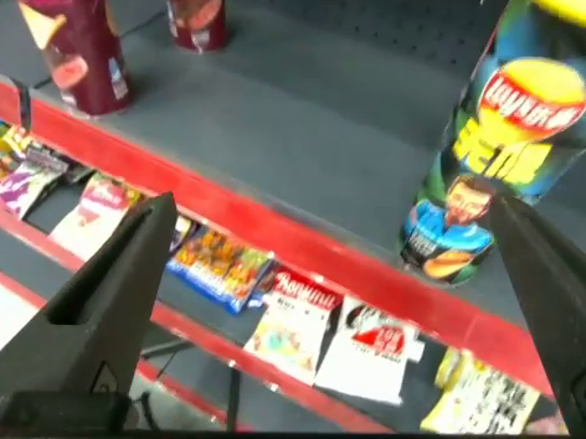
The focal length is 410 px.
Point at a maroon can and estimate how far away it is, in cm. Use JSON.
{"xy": [70, 21], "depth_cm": 30.7}
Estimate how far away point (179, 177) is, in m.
0.359
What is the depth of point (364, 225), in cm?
33.2
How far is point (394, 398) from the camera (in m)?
0.647
